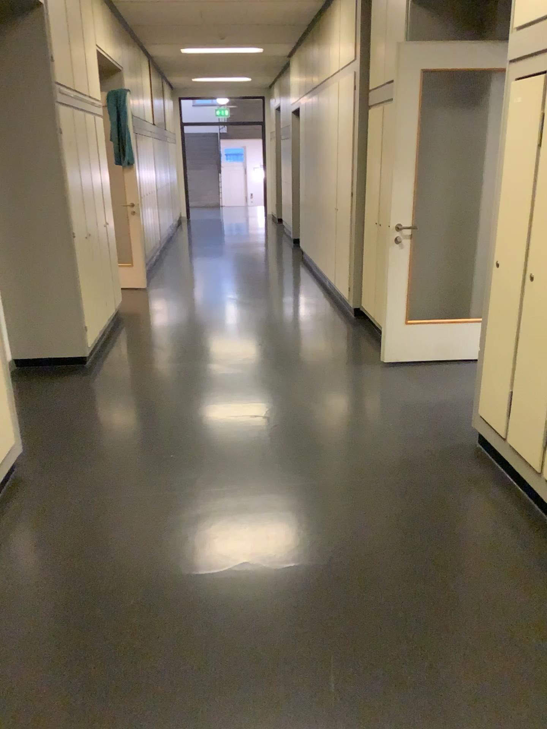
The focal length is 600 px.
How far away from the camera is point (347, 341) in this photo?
4906 millimetres

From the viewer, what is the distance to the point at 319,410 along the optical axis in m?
3.67

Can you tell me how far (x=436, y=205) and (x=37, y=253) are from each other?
288cm

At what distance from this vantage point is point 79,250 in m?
4.67

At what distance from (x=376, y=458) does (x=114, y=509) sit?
1.30 m

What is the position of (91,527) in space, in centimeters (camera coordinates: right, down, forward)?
(-77, 72, 256)

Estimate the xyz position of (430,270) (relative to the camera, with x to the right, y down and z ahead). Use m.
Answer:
(1.18, -0.64, 4.50)

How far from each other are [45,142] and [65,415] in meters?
1.86

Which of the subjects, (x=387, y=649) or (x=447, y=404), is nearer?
(x=387, y=649)

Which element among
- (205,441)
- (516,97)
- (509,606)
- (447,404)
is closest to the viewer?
(509,606)

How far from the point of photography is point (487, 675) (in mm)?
1793

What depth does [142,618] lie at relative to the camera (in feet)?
6.71

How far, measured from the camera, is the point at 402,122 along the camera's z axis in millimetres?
3979

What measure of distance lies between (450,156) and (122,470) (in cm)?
314

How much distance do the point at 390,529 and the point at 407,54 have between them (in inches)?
118

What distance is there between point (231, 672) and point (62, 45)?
4144 mm

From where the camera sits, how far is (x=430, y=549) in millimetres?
2354

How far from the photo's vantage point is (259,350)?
4750mm

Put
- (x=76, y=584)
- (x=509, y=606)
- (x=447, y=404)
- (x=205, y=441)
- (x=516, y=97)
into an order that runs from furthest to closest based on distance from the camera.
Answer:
(x=447, y=404), (x=205, y=441), (x=516, y=97), (x=76, y=584), (x=509, y=606)

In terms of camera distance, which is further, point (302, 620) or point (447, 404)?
point (447, 404)

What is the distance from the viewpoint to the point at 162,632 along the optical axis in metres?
1.98

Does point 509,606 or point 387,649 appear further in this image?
point 509,606

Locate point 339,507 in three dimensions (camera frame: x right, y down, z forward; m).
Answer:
(0.29, 0.66, 2.66)
